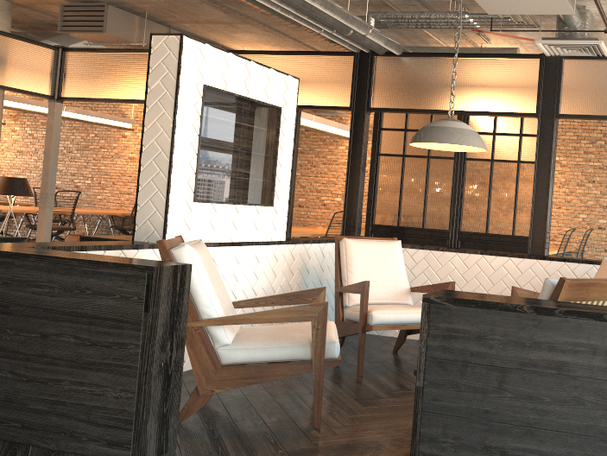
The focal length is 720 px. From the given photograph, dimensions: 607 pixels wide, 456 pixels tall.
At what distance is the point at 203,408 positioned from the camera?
13.8 feet

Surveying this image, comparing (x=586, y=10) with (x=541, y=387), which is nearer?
(x=541, y=387)

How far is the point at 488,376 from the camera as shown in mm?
2550

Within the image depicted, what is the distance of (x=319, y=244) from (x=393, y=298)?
1072 millimetres

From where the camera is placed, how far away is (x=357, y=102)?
751 centimetres

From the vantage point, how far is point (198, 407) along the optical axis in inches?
153

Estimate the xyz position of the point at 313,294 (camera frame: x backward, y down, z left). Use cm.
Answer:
(-446, 39, -8)

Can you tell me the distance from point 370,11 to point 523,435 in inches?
197

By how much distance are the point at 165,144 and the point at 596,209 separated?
7957 mm

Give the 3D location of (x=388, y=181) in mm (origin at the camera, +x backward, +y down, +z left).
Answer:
(-8481, -537, -983)

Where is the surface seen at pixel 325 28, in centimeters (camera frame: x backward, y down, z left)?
(-665, -181, -19)

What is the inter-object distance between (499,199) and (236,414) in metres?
4.65

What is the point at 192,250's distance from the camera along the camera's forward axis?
3.92 meters

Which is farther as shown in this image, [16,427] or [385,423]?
[385,423]

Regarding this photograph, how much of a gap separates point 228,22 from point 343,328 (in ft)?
15.1

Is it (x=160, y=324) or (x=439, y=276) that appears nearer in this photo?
(x=160, y=324)

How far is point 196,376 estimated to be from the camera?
386 cm

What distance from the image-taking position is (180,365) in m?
3.49

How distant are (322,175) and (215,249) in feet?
26.6

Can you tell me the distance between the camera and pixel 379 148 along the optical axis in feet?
28.0

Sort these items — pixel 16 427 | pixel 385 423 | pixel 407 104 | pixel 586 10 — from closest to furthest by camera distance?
pixel 16 427 < pixel 385 423 < pixel 586 10 < pixel 407 104

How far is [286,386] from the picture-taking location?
467 cm

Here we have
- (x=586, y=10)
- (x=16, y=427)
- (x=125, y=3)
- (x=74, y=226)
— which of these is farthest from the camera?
(x=74, y=226)
